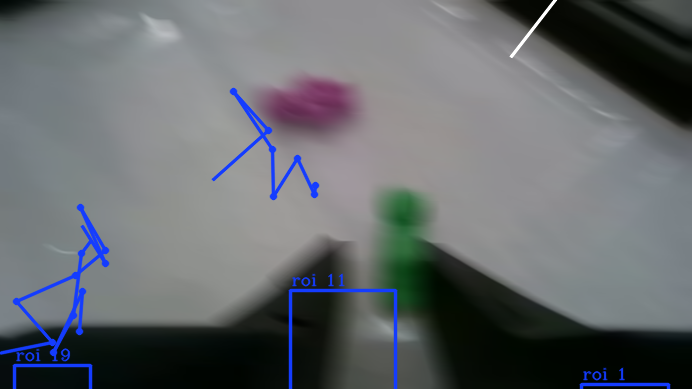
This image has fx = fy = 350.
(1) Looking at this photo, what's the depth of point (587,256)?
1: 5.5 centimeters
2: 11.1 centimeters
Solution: 2
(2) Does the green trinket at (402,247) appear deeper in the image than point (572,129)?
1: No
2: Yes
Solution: 1
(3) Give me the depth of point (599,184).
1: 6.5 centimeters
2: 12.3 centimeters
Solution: 2
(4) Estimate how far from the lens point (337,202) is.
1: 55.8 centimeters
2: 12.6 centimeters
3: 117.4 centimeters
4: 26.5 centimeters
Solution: 2
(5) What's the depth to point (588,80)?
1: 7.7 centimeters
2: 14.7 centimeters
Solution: 2
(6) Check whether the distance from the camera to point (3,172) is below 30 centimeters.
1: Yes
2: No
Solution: 1
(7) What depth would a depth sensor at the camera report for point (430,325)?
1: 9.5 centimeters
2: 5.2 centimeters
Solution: 1
